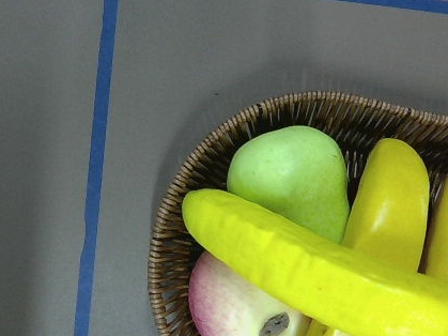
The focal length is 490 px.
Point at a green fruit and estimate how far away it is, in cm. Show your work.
Position in the image: (290, 169)
Opposite edges: (242, 145), (346, 195)
Apparent span = √((346 - 242)² + (195 - 145)²) = 115 px
Actual span ≈ 7.1 cm
Depth = focal length × actual span / apparent span = 490 × 7.1 / 115 = 30.3 cm
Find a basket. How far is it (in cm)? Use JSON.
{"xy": [356, 121], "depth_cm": 34.5}
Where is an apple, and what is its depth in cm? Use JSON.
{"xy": [247, 326], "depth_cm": 28.5}
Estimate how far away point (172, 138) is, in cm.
35.8
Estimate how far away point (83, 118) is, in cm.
35.1
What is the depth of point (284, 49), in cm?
36.6
